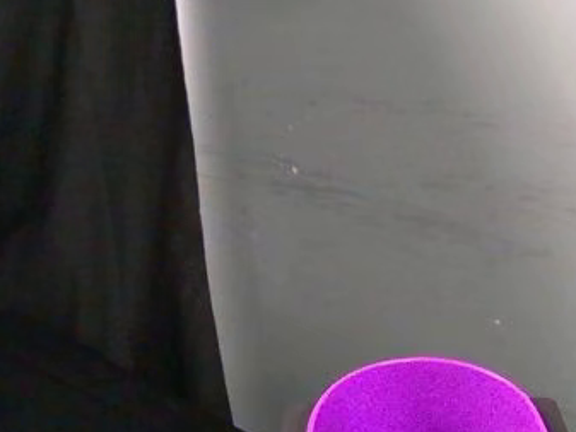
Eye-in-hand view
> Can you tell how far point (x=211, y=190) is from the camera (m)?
1.070 meters
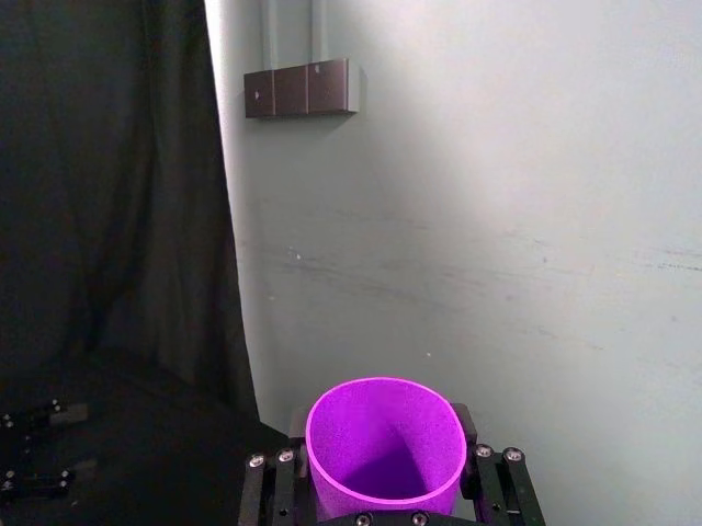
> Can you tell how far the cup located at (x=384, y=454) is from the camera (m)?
0.164 meters
